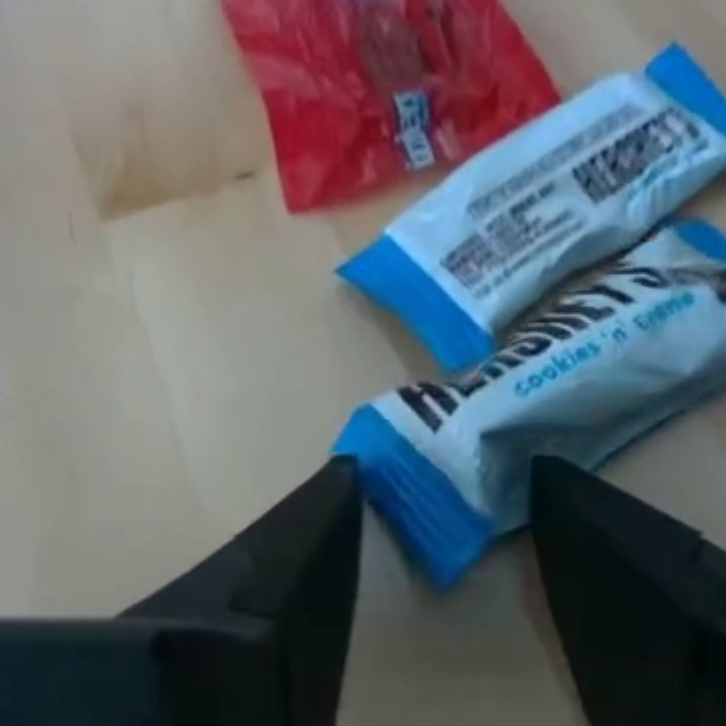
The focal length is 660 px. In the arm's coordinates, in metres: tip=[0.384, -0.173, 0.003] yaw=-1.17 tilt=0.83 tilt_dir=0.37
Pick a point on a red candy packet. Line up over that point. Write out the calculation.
Red candy packet: pixel (398, 79)
Spot straight below the gripper: (449, 483)
Offset right in the picture ≈ -0.008 m
Offset up in the picture ≈ 0.087 m
Picture right, in the arm's axes = (cos(yaw), sin(yaw)) = (cos(-1.17), sin(-1.17)) = (0.390, -0.921)
Picture up, in the arm's axes = (-sin(yaw), cos(yaw)) = (0.921, 0.390)
Move = offset right × picture right + offset up × picture up = -0.008 × (0.390, -0.921) + 0.087 × (0.921, 0.390) = (0.077, 0.041) m
Target = tip + move = (0.384, -0.173) + (0.077, 0.041) = (0.461, -0.132) m
Length of the move = √(0.077² + 0.041²) = 0.087 m
Lined up before moving (within 0.02 m)? 0.087 ≥ 0.02, so no
